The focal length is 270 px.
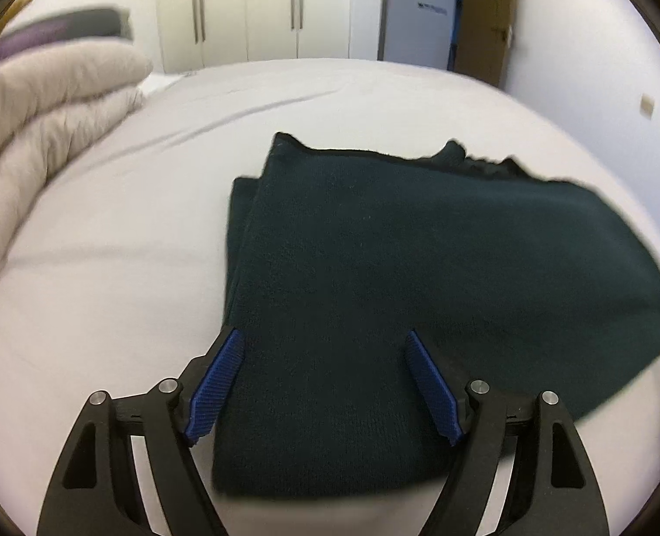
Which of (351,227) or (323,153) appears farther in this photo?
(323,153)

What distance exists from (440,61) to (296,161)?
3.285 meters

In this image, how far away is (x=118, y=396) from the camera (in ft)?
0.422

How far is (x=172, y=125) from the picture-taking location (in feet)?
1.533

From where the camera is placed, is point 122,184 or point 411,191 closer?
point 411,191

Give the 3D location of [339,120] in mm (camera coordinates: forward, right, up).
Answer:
(449, 19, 275)

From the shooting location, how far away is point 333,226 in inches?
8.09

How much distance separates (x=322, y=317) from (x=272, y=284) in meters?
0.040

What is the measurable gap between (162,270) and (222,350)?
0.145 meters

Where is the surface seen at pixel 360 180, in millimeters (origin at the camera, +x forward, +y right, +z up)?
(244, 29, 82)

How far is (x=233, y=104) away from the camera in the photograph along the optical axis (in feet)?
1.774

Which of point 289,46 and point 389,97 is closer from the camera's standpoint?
point 389,97

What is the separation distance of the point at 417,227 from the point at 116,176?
458mm

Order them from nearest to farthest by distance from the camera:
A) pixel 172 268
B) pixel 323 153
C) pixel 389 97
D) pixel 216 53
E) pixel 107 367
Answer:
pixel 107 367 → pixel 172 268 → pixel 323 153 → pixel 389 97 → pixel 216 53

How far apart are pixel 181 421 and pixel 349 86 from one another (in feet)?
2.822

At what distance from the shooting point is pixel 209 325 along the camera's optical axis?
0.174 m

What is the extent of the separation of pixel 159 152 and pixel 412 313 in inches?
18.35

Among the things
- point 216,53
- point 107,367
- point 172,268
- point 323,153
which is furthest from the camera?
point 216,53

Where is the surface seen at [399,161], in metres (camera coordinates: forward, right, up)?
(0.270, 0.075, 0.114)

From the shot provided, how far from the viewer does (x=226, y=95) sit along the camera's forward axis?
61.7cm

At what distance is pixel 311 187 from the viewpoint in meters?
0.238

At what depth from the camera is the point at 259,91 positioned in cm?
62.5

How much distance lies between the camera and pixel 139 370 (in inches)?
5.70
